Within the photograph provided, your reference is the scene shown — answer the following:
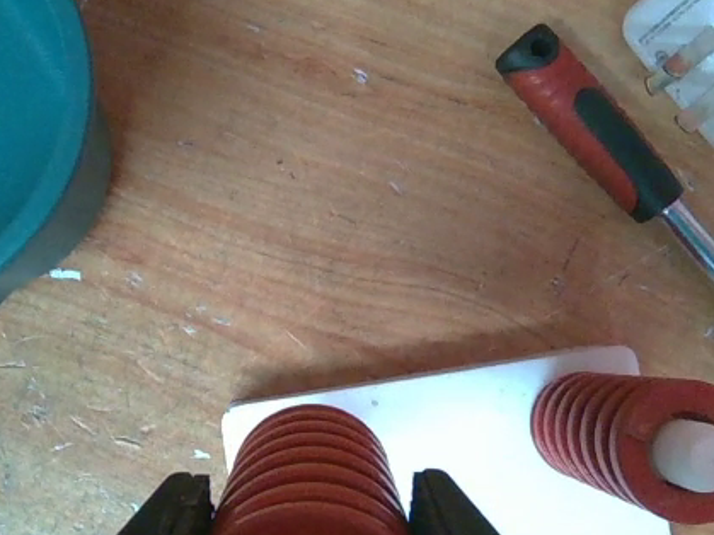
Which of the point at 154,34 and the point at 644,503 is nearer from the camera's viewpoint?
the point at 644,503

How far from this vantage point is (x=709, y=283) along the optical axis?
0.21 metres

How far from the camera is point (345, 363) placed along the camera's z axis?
201mm

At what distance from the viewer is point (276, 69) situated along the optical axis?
0.685 ft

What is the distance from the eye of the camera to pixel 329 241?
0.20 m

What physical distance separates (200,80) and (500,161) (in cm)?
9.8

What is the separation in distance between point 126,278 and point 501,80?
0.13 meters

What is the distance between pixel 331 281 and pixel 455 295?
1.52 inches

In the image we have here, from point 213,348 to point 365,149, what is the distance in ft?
0.25

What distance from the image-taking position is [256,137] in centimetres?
20.6

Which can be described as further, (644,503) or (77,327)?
(77,327)

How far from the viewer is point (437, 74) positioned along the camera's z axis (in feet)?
0.70

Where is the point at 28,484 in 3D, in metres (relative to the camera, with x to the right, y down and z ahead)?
(-0.097, 0.064, 0.187)

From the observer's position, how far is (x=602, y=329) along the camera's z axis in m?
0.21

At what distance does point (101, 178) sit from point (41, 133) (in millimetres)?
35

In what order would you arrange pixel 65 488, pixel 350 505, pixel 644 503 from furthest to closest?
pixel 65 488 > pixel 644 503 > pixel 350 505

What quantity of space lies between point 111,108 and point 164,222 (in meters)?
0.04

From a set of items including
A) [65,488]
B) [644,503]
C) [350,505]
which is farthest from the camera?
[65,488]

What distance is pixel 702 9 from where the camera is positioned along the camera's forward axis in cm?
18.5

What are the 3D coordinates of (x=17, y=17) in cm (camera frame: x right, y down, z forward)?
(-10.4, -7.7, 19.5)

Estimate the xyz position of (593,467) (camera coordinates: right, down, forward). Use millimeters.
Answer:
(54, 46, 154)

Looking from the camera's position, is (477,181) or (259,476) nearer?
(259,476)

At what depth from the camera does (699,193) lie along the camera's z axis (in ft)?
0.72
